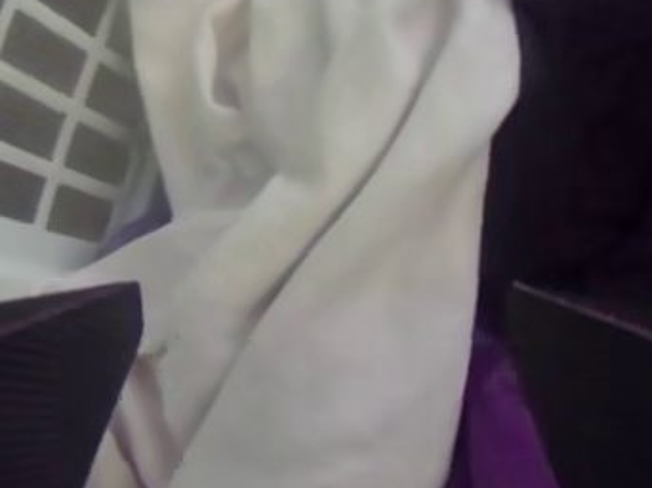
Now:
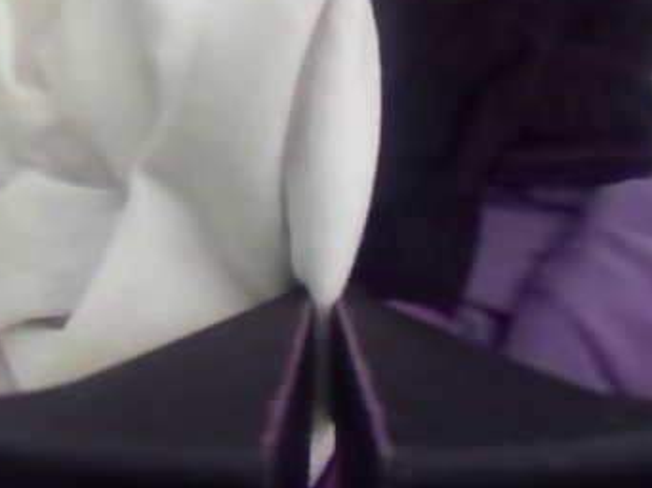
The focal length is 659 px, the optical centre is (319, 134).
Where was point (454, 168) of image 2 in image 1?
[640, 229]
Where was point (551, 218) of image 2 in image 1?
out of view
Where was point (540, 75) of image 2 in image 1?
out of view
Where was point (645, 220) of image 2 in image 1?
out of view
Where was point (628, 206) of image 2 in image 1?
out of view
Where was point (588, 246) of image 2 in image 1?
out of view
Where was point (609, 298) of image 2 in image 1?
out of view
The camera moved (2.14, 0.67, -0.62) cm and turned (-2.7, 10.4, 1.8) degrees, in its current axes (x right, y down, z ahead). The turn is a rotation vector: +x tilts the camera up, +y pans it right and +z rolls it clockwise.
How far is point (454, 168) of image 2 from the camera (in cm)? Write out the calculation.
In image 1: (640, 229)
Lens distortion: too large to triangulate
Depth by eye ≈ 20.5 cm
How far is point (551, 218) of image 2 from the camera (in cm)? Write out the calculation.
In image 1: out of view, so can't triangulate
Depth by eye ≈ 20.3 cm
